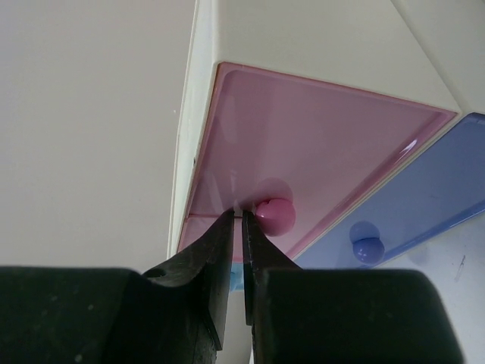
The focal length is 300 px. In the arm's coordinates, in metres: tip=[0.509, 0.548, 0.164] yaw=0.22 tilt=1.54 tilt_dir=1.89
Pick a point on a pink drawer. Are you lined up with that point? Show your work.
Pink drawer: pixel (318, 143)
Spot straight below the gripper: (304, 226)
Offset right in the picture ≈ 0.062 m
Offset up in the picture ≈ 0.001 m
Picture right, in the arm's axes = (cos(yaw), sin(yaw)) = (cos(0.22), sin(0.22)) = (0.976, 0.218)
Picture up, in the arm's axes = (-sin(yaw), cos(yaw)) = (-0.218, 0.976)
Move = offset right * picture right + offset up * picture up = 0.062 * (0.976, 0.218) + 0.001 * (-0.218, 0.976) = (0.060, 0.014) m
New position = tip + move = (0.509, 0.548) + (0.060, 0.014) = (0.569, 0.562) m
Distance to move = sqrt(0.060^2 + 0.014^2) = 0.062 m
Lined up (within 0.02 m)? 0.062 >= 0.02, so no
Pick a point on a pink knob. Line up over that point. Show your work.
Pink knob: pixel (274, 215)
Spot straight below the gripper: (304, 226)
Offset right in the picture ≈ 0.023 m, ignoring height (the point only appears left of the landing spot because of the viewpoint)
Offset up in the picture ≈ -0.008 m, ignoring height (the point only appears above the landing spot because of the viewpoint)
Picture right, in the arm's axes = (cos(yaw), sin(yaw)) = (cos(0.22), sin(0.22)) = (0.976, 0.218)
Picture up, in the arm's axes = (-sin(yaw), cos(yaw)) = (-0.218, 0.976)
Move = offset right * picture right + offset up * picture up = 0.023 * (0.976, 0.218) + (-0.008) * (-0.218, 0.976) = (0.024, -0.003) m
New position = tip + move = (0.509, 0.548) + (0.024, -0.003) = (0.533, 0.545) m
Distance to move = sqrt(0.024^2 + (-0.003)^2) = 0.024 m
Lined up before the move (within 0.02 m)? 0.024 >= 0.02, so no
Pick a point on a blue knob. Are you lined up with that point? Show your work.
Blue knob: pixel (367, 250)
Spot straight below the gripper: (304, 226)
Offset right in the picture ≈ -0.019 m, ignoring height (the point only appears right of the landing spot because of the viewpoint)
Offset up in the picture ≈ -0.001 m
Picture right, in the arm's axes = (cos(yaw), sin(yaw)) = (cos(0.22), sin(0.22)) = (0.976, 0.218)
Picture up, in the arm's axes = (-sin(yaw), cos(yaw)) = (-0.218, 0.976)
Move = offset right * picture right + offset up * picture up = -0.019 * (0.976, 0.218) + (-0.001) * (-0.218, 0.976) = (-0.018, -0.005) m
New position = tip + move = (0.509, 0.548) + (-0.018, -0.005) = (0.491, 0.543) m
Distance to move = sqrt((-0.018)^2 + (-0.005)^2) = 0.019 m
Lined up (within 0.02 m)? 0.019 < 0.02, so yes
